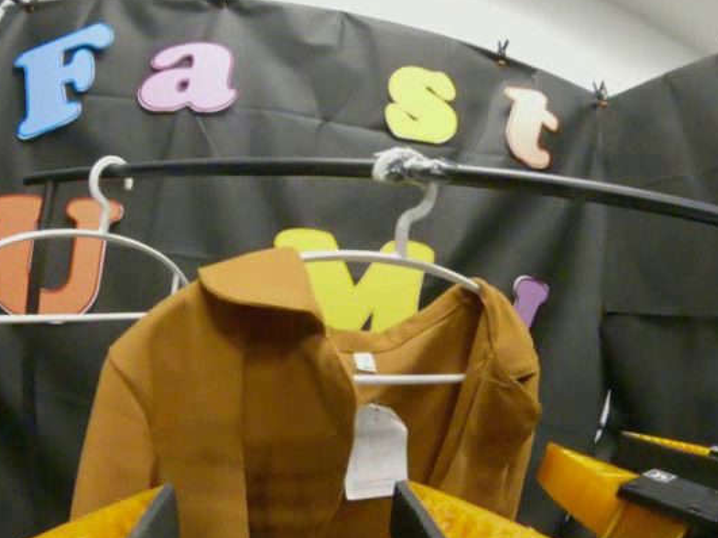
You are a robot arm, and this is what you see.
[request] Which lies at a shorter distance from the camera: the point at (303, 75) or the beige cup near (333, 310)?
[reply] beige cup not visible
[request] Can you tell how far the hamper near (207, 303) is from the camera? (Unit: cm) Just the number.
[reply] not in frame
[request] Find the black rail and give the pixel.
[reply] (579, 193)
